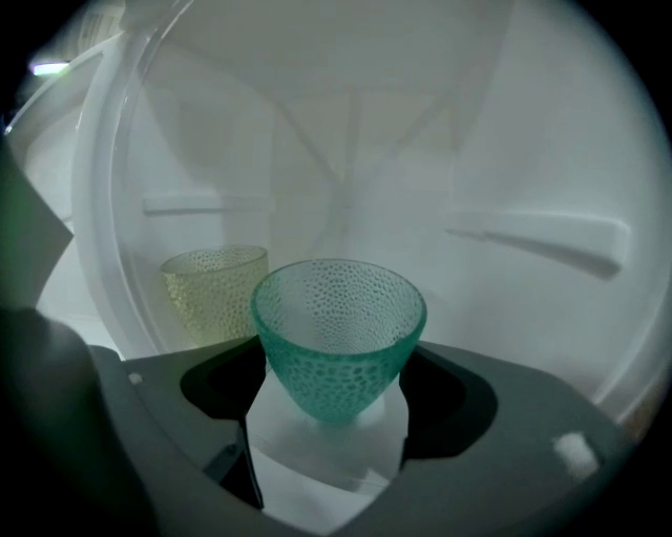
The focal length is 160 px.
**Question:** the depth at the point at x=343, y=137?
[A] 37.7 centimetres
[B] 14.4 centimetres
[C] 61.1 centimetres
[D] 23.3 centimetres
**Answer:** B

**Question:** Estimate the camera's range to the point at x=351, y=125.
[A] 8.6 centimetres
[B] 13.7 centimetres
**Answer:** B

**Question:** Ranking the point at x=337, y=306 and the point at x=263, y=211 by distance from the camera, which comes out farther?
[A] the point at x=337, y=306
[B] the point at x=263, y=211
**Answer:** B

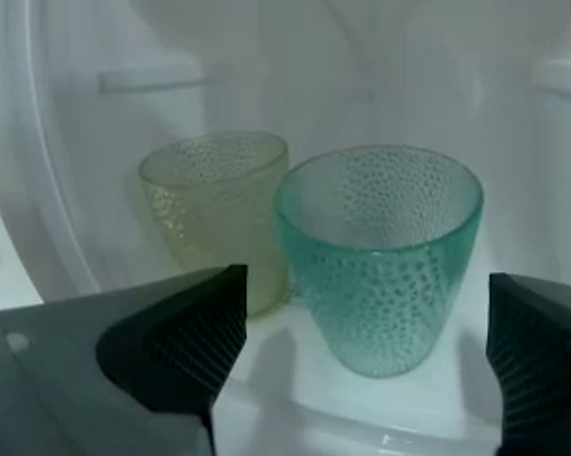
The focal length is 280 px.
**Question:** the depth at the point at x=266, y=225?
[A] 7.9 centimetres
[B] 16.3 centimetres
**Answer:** B

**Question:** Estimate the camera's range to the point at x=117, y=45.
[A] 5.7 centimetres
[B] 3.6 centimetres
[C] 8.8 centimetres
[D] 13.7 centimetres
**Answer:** D

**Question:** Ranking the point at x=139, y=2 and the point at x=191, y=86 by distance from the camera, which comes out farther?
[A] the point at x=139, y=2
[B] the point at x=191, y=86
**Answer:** B

